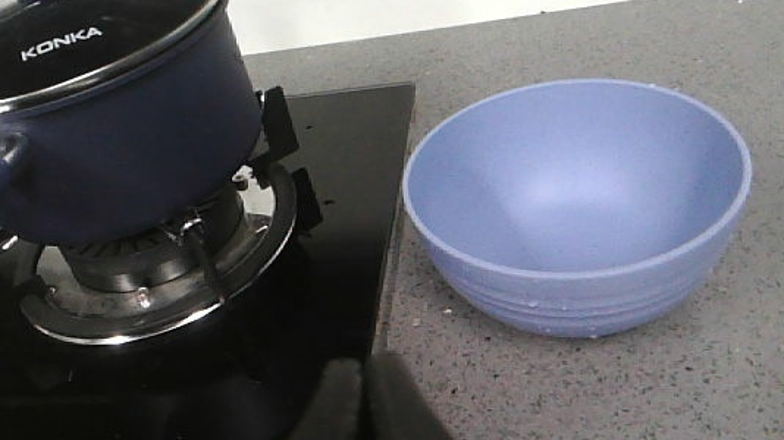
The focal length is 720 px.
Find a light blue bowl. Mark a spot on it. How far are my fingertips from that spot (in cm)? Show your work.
Where the fingertips would meet: at (373, 408), depth: about 11.7 cm
Light blue bowl: at (574, 206), depth: about 39.5 cm
Forward = object depth - fingertip depth = 39.5 - 11.7 = 27.8 cm
Right of the fingertips: about 11.2 cm
Down from the fingertips: about -3.6 cm
Total distance = sqrt(forward^2 + right^2 + down^2) = sqrt(27.8^2 + 11.2^2 + (-3.6)^2) = 30.2 cm
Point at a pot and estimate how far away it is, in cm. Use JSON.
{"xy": [91, 104], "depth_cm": 31.9}
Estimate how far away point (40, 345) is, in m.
0.405
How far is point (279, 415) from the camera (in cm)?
33.3
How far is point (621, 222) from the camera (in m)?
0.380
